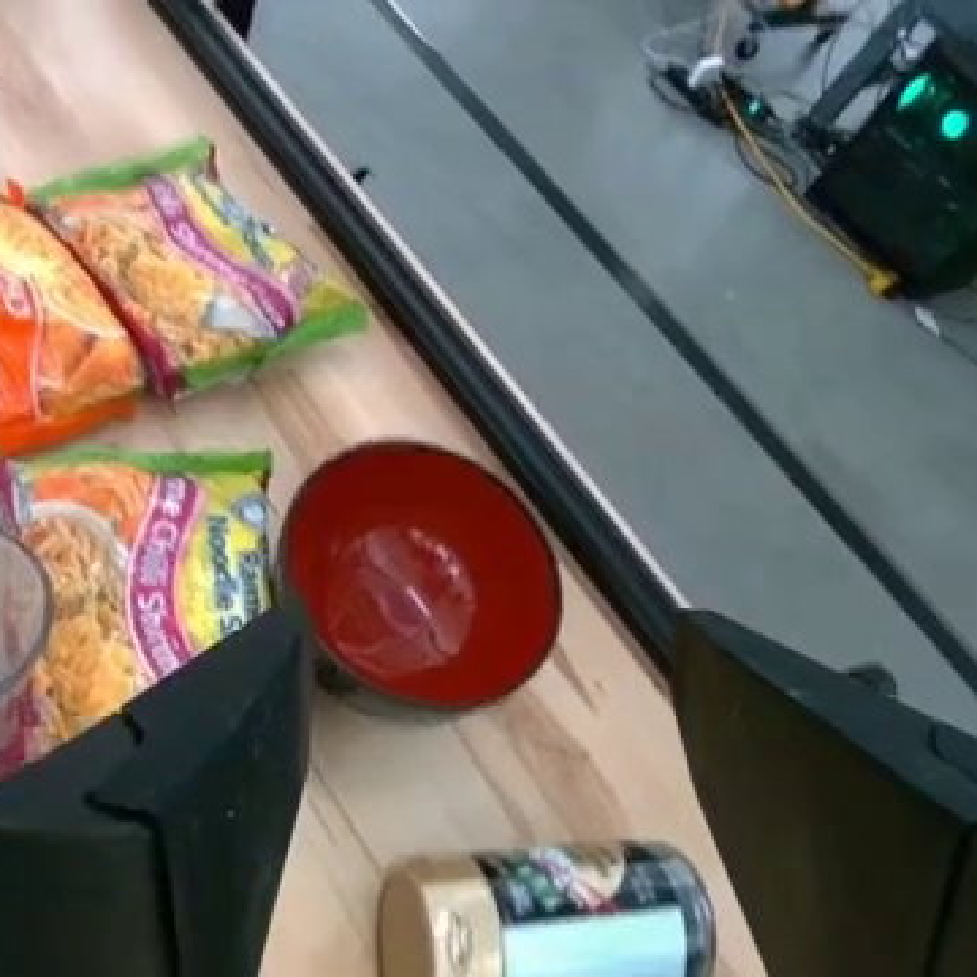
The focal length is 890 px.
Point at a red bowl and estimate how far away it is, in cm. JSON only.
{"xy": [416, 576], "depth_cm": 37.1}
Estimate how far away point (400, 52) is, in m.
2.294
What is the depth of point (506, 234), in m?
2.047
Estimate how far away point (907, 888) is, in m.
0.063
